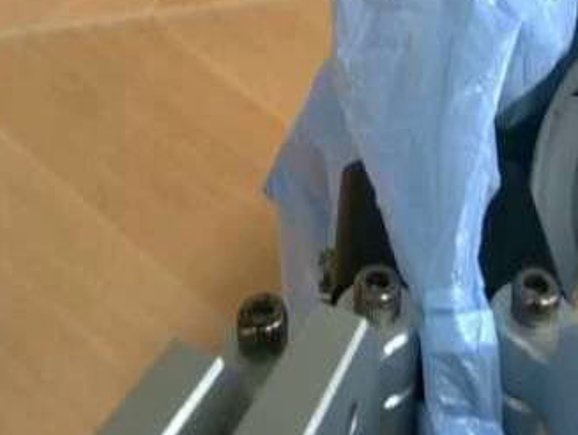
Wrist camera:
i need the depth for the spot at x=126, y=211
513 mm, roughly.
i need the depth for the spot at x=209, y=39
568 mm, roughly.
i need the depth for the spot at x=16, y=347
475 mm, roughly.
